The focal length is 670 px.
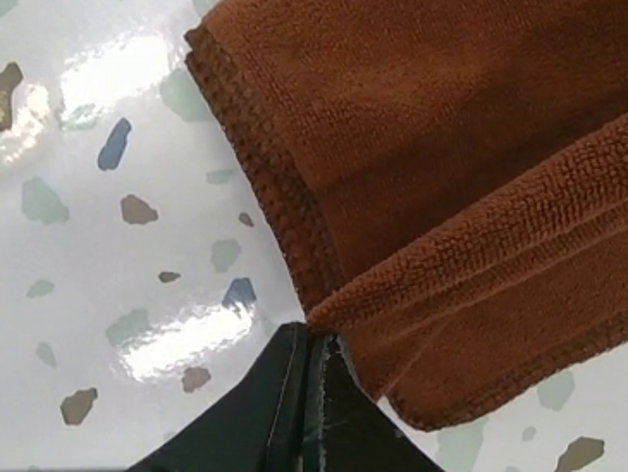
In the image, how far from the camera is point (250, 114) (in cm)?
18.6

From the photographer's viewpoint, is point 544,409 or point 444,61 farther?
point 544,409

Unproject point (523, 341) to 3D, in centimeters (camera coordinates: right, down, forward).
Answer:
(6.4, 3.2, 20.1)

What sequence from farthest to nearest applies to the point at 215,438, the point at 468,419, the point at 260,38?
1. the point at 468,419
2. the point at 260,38
3. the point at 215,438

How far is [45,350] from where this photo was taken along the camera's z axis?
0.211 m

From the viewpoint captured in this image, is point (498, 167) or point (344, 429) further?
point (498, 167)

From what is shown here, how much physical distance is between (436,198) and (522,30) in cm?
5.2

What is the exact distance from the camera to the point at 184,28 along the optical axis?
18.8 centimetres

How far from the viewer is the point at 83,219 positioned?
0.201m

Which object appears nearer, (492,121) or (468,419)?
(492,121)

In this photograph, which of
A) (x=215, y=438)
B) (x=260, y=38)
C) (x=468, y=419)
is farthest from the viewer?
(x=468, y=419)

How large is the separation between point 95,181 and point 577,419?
16.9 cm

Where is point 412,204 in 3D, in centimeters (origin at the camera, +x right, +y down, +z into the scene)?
(2.8, -0.9, 19.3)

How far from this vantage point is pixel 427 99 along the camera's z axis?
18.4 centimetres

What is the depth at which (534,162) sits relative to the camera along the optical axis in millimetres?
190

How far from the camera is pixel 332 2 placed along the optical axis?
18.0cm

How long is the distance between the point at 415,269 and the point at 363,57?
0.232ft

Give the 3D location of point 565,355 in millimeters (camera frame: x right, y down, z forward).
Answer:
(78, 37, 204)

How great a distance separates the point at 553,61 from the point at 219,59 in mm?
93

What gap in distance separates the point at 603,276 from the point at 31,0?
18.0cm

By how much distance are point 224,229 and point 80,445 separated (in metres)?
0.086

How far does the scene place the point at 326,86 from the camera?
183mm

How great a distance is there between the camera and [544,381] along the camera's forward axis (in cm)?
21.2
